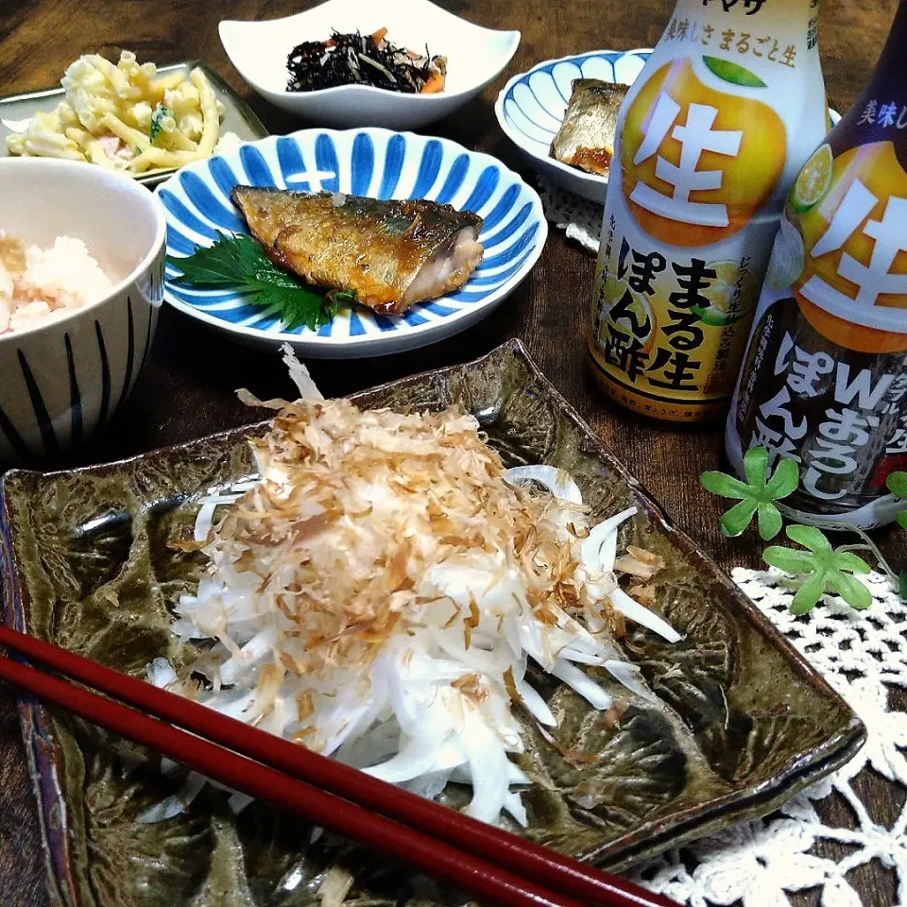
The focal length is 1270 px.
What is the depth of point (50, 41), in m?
0.700
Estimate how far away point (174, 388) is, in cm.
47.7
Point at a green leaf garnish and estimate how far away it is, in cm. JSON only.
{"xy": [258, 281], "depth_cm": 50.1}
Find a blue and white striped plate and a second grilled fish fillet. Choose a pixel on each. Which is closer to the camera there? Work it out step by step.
Blue and white striped plate: at (355, 177), depth ≈ 56.7 cm
Second grilled fish fillet: at (366, 243), depth ≈ 50.4 cm
Comparison: 50.4 < 56.7
Closer: second grilled fish fillet
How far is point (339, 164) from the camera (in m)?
0.569
